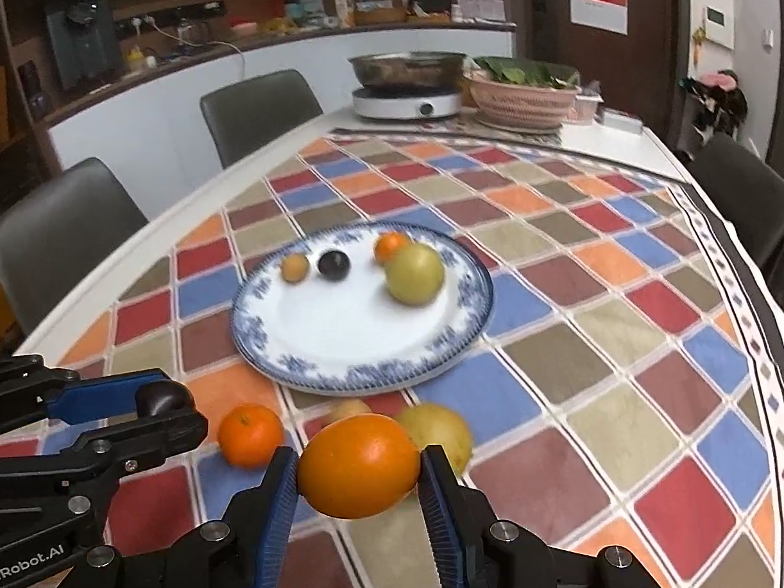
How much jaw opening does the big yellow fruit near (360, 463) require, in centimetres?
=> 3.6 cm.
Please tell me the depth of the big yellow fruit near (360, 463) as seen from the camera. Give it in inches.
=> 4.2 in.
